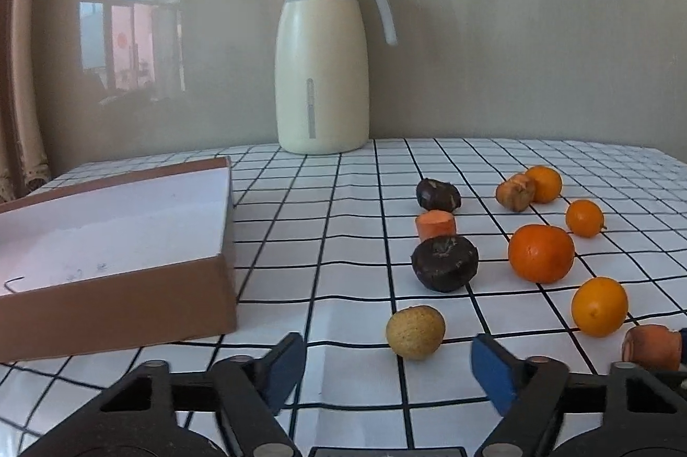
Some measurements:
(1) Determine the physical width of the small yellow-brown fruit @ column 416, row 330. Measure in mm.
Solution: 27 millimeters.
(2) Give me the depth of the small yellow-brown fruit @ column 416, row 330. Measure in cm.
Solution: 17.2 centimeters.
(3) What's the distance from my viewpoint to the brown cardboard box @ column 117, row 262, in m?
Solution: 0.250 meters.
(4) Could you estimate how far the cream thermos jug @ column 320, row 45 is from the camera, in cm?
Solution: 44.7 centimeters.
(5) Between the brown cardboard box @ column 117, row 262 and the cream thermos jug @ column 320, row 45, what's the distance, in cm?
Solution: 35.5 centimeters.
